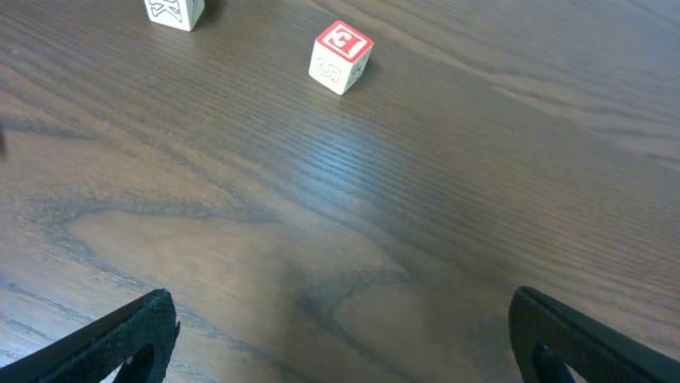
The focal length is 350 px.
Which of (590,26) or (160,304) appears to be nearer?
(160,304)

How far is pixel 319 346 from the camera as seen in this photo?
170mm

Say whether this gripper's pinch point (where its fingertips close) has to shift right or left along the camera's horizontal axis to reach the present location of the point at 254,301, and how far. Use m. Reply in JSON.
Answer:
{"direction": "left", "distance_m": 0.041}

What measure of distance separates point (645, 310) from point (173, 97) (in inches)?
12.93

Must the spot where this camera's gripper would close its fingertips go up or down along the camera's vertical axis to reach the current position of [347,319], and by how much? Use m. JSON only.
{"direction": "down", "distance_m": 0.032}

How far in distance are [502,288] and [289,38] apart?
0.223 meters

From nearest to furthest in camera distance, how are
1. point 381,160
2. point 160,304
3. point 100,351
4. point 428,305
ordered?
point 100,351, point 160,304, point 428,305, point 381,160

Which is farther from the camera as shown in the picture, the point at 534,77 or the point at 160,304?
the point at 534,77

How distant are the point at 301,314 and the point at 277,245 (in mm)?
38

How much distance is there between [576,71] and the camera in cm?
31.7

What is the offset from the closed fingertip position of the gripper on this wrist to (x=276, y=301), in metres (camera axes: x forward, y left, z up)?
(0.080, 0.030, -0.022)

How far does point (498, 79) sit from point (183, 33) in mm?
248

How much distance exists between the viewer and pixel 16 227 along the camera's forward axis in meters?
0.163

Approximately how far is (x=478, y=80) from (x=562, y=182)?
102 mm

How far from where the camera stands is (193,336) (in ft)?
0.525

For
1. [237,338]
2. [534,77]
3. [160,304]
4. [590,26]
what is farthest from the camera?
[590,26]

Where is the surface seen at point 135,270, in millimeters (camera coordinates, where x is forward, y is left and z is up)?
(166, 98, -39)

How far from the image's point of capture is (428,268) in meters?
0.200

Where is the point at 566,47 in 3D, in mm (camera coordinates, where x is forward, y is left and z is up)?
(331, -223, 138)

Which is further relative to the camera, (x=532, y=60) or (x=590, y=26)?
(x=590, y=26)

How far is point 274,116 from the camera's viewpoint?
223mm

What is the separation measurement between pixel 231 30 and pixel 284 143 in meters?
0.101

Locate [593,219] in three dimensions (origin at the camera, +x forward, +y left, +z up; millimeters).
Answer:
(243, -183, -21)

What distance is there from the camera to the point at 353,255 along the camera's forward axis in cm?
19.4

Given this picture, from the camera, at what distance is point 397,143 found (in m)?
0.235

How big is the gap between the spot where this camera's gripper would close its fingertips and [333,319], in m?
0.088

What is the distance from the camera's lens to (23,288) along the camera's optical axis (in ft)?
0.504
